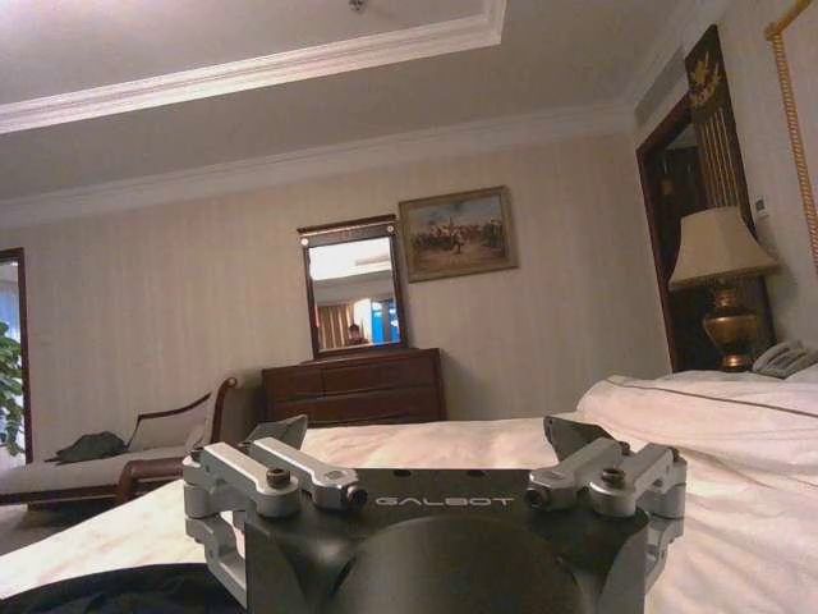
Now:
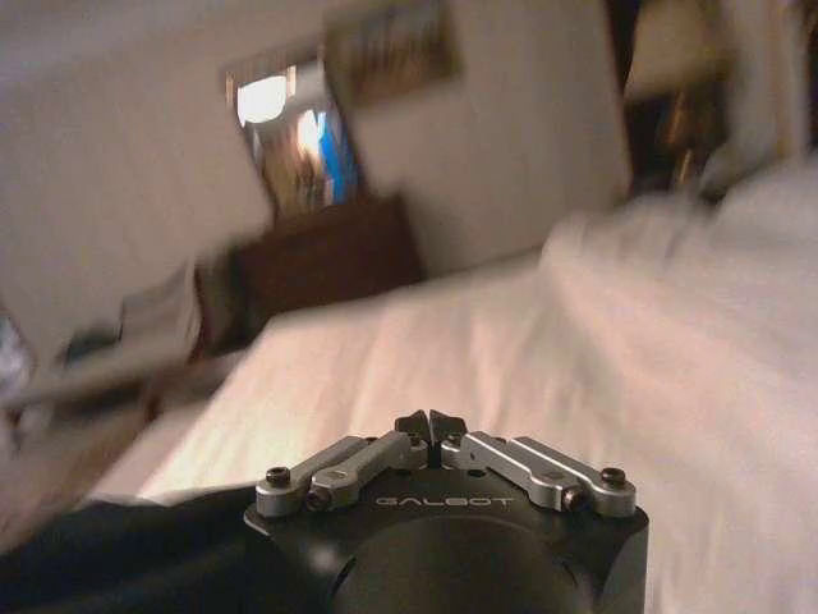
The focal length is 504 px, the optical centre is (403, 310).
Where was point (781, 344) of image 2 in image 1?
out of view
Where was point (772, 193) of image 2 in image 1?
out of view
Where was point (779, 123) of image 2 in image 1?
out of view
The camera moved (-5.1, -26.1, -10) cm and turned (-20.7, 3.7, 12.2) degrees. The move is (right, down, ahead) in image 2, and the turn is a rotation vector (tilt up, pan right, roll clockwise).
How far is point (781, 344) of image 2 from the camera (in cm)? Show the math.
Match in image 1: out of view, so can't triangulate
Depth ≈ 68.9 cm
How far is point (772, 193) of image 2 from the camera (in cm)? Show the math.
Match in image 1: out of view, so can't triangulate
Depth ≈ 147.6 cm
